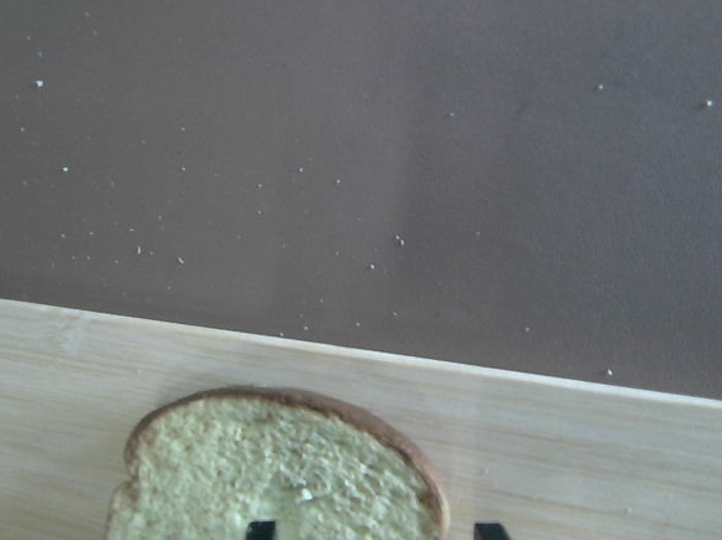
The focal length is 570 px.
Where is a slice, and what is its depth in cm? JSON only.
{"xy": [229, 458], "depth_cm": 18.2}
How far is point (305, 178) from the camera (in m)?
0.22
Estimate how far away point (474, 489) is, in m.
0.18
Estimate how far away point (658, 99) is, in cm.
19.7
